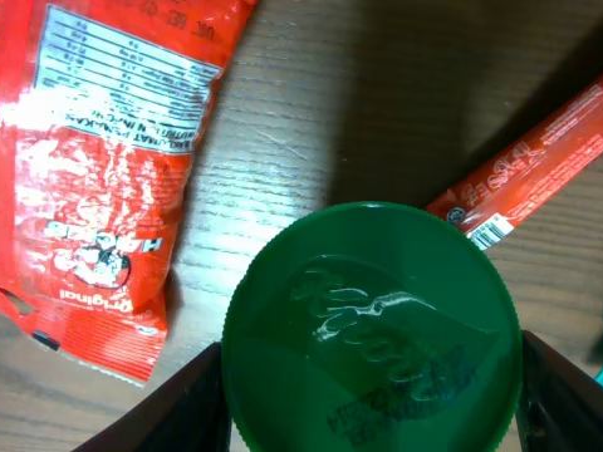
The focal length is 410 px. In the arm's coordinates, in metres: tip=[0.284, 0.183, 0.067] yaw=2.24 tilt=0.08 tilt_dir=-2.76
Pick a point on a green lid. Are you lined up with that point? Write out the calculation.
Green lid: pixel (371, 339)
Spot straight below the gripper: (359, 242)
Gap right in the picture ≈ 0.001 m
Gap up in the picture ≈ 0.021 m, after correcting for the viewing angle (in raw pixels, the point is below the landing spot)
Picture right, in the arm's axes = (cos(yaw), sin(yaw)) = (cos(2.24), sin(2.24)) = (-0.620, 0.784)
Picture up, in the arm's axes = (-sin(yaw), cos(yaw)) = (-0.784, -0.620)
Move = gap right × picture right + gap up × picture up = 0.001 × (-0.620, 0.784) + 0.021 × (-0.784, -0.620) = (-0.017, -0.012) m
Goal = tip + move = (0.284, 0.183) + (-0.017, -0.012) = (0.267, 0.171) m
Length of the move = √((-0.017)² + (-0.012)²) = 0.021 m
Lined up (within 0.02 m)? 0.021 ≥ 0.02, so no
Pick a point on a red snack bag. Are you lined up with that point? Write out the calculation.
Red snack bag: pixel (505, 190)
Spot straight below the gripper: (359, 242)
Gap right in the picture ≈ 0.052 m
Gap up in the picture ≈ 0.026 m
Picture right, in the arm's axes = (cos(yaw), sin(yaw)) = (cos(2.24), sin(2.24)) = (-0.620, 0.784)
Picture up, in the arm's axes = (-sin(yaw), cos(yaw)) = (-0.784, -0.620)
Move = gap right × picture right + gap up × picture up = 0.052 × (-0.620, 0.784) + 0.026 × (-0.784, -0.620) = (-0.053, 0.025) m
Goal = tip + move = (0.284, 0.183) + (-0.053, 0.025) = (0.231, 0.208) m
Length of the move = √((-0.053)² + 0.025²) = 0.059 m
Lined up (within 0.02 m)? 0.059 ≥ 0.02, so no
